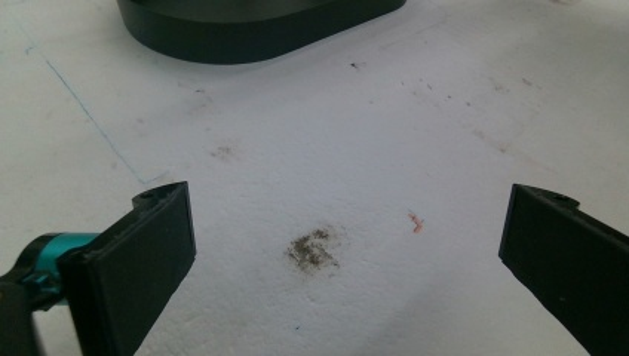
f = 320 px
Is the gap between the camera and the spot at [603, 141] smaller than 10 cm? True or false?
false
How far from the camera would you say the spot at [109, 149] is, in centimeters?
16.8 cm
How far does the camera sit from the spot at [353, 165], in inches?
7.2 in
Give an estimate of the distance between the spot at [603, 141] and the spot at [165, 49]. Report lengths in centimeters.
31.6 cm
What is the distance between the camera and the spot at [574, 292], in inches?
2.8 in
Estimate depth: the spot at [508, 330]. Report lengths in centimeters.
13.7 cm
